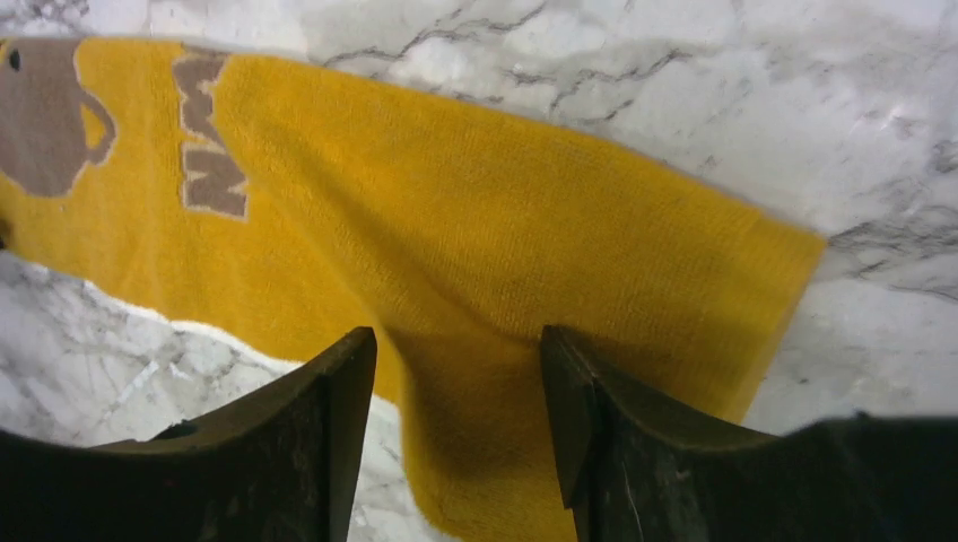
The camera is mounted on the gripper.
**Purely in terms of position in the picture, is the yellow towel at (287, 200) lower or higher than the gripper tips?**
The yellow towel at (287, 200) is higher in the picture.

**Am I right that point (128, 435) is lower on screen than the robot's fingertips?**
Yes.

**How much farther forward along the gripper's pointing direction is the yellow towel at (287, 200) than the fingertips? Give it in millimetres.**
About 51 millimetres, forward only.

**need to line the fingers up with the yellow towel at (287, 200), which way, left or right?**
Left, that's it.

